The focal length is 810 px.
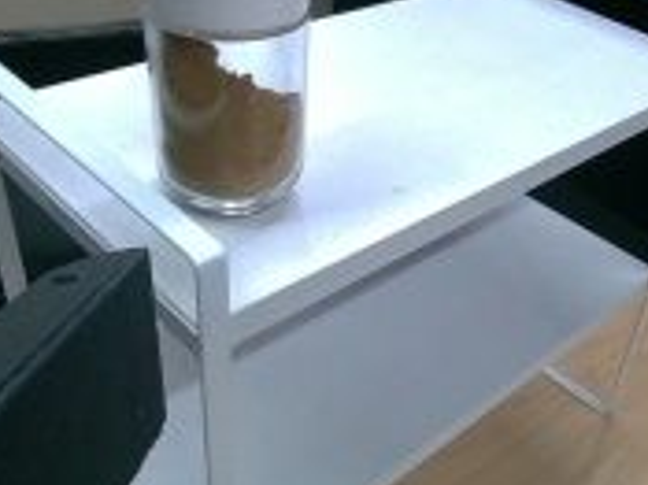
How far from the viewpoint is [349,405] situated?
1.545 feet

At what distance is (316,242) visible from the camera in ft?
1.100

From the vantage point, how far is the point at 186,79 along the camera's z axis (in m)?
0.310

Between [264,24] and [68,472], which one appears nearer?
[68,472]

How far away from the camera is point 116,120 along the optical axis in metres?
0.418

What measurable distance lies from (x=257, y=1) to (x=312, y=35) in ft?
0.801

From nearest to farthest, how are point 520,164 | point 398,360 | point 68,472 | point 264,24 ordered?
1. point 68,472
2. point 264,24
3. point 520,164
4. point 398,360

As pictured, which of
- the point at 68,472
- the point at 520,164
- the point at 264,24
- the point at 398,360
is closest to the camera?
the point at 68,472

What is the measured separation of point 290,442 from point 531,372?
0.159m

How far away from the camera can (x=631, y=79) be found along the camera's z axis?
19.67 inches

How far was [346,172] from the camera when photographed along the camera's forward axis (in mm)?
384

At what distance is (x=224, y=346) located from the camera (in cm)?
29.8

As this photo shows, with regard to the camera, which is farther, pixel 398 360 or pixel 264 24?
pixel 398 360

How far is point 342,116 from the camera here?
0.433m

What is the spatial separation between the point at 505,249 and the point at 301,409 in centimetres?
21.7

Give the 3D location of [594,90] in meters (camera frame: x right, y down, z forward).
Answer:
(0.167, -0.094, 0.481)

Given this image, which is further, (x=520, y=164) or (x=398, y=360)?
(x=398, y=360)

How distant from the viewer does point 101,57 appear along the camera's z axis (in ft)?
3.415

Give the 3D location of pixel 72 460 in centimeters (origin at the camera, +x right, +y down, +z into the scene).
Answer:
(-2.4, 2.1, 7.9)

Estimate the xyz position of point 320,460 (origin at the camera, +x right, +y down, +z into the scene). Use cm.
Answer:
(-0.1, 11.8, 44.0)

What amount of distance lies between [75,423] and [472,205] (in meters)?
0.312

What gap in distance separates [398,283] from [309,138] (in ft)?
0.601

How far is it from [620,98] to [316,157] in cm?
20.5
